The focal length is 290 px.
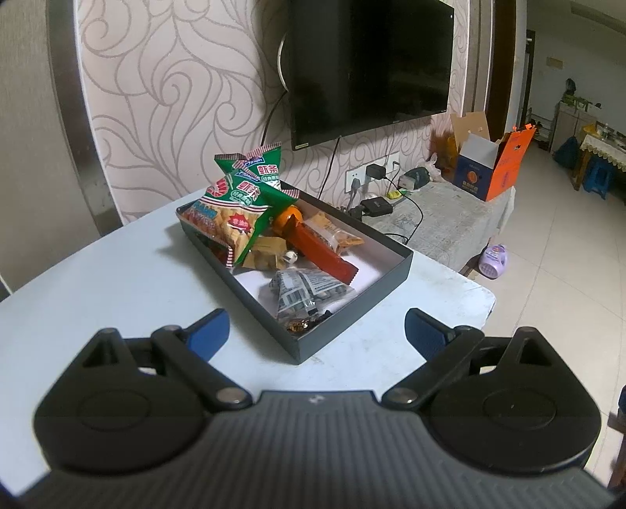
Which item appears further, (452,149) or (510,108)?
(510,108)

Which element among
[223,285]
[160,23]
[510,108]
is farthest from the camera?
[510,108]

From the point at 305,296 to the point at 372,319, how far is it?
80 millimetres

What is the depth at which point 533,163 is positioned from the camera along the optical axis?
302.8 cm

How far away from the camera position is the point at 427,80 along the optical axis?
97.6 cm

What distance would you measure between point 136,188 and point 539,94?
5.36 m

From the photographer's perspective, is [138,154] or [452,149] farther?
[452,149]

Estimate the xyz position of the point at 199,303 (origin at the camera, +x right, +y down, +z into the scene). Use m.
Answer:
(-0.138, 0.071, 0.313)

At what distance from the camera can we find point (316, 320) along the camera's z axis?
26.5cm

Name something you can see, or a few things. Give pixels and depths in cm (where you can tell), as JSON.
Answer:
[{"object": "pale worktop", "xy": [97, 282], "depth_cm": 33.3}, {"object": "clear grey-printed packet", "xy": [304, 290]}, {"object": "shallow dark grey box", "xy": [353, 310], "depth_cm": 27.5}, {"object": "small tan packet", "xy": [337, 235], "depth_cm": 35.4}, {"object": "long red wrapper", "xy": [324, 253], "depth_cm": 33.3}]

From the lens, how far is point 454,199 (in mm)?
1214

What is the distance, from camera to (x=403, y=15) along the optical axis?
2.351ft

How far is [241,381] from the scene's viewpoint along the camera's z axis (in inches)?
9.33

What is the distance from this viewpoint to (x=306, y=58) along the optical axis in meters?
0.60

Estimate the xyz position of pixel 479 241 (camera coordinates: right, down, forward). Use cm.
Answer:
(77.8, -0.4, 125.2)

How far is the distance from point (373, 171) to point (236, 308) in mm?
867

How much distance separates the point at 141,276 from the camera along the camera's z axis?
34.7cm

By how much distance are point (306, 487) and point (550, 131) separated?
5.36 meters
